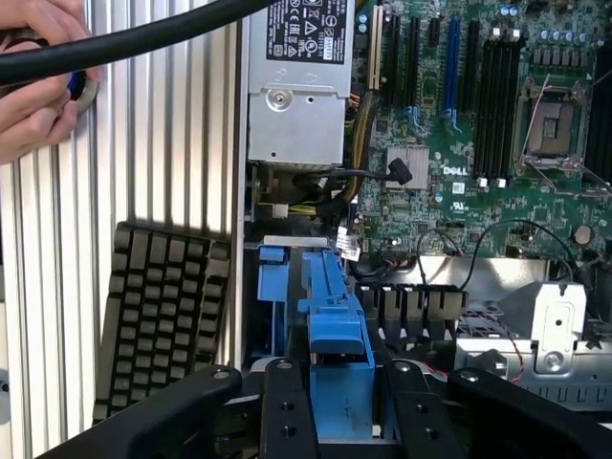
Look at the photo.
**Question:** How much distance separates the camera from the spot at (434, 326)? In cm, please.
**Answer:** Approx. 34.2 cm

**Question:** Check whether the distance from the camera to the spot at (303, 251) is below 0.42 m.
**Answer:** Yep

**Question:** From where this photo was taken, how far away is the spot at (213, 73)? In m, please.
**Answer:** Approx. 0.399 m

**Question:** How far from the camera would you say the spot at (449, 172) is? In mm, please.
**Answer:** Approx. 405 mm

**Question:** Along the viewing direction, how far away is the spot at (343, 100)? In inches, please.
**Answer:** Approx. 9.7 in

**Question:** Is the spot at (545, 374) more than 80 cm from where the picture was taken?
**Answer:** Nope

